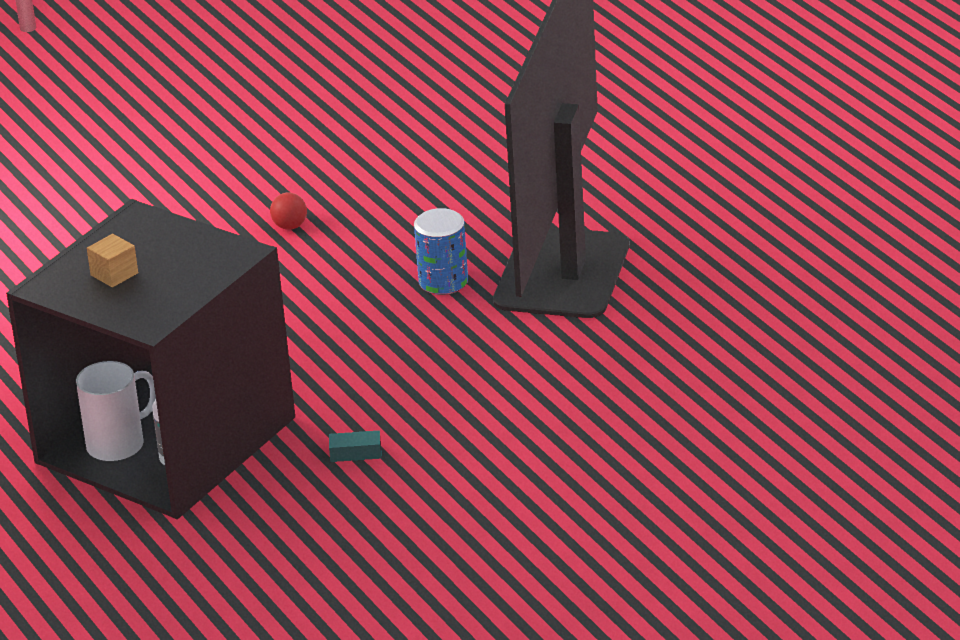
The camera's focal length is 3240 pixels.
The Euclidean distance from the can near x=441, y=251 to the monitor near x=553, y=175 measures 0.2 m.
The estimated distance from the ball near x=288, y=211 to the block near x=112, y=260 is 0.6 m.
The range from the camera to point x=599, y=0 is 5.5 m.
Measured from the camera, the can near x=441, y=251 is 4.8 m away.
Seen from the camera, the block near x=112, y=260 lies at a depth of 4.3 m.
